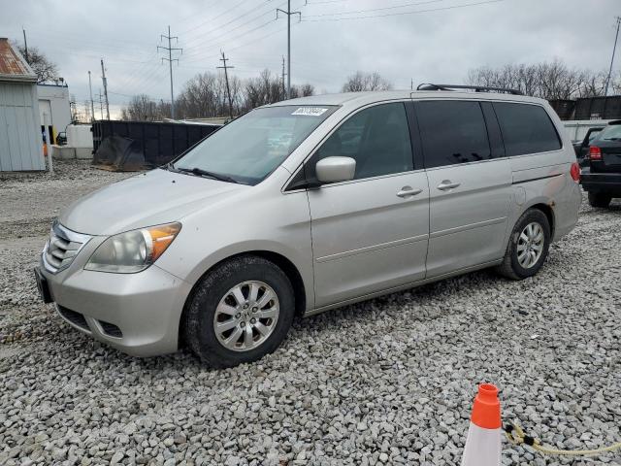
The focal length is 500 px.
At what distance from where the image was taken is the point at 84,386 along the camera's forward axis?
10.0ft

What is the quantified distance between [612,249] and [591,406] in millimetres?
4273

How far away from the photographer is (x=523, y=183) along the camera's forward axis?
4723 mm

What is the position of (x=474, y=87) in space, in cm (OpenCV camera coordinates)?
(161, -142, 486)

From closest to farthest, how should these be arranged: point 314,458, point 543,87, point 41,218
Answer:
point 314,458 < point 41,218 < point 543,87

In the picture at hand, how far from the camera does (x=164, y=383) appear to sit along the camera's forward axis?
311cm

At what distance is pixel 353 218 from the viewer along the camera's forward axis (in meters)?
3.59

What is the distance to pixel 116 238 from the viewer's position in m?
2.95

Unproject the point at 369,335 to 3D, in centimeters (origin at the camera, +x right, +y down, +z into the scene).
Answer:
(45, 78, 380)

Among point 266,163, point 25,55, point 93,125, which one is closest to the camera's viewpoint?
point 266,163

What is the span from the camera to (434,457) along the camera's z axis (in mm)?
2490

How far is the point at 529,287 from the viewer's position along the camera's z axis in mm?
4883

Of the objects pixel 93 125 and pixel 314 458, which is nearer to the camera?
pixel 314 458

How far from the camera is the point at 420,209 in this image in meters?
3.95

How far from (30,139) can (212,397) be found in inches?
575

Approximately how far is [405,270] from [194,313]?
1773 millimetres

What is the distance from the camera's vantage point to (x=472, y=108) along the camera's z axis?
457cm

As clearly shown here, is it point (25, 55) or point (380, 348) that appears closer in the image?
point (380, 348)

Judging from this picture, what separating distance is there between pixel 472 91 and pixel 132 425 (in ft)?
13.5

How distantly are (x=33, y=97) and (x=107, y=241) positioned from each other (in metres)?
14.2

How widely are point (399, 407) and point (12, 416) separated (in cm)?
218

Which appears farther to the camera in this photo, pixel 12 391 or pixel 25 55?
pixel 25 55

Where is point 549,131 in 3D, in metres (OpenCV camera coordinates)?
(2.47, -1.05, 5.13)
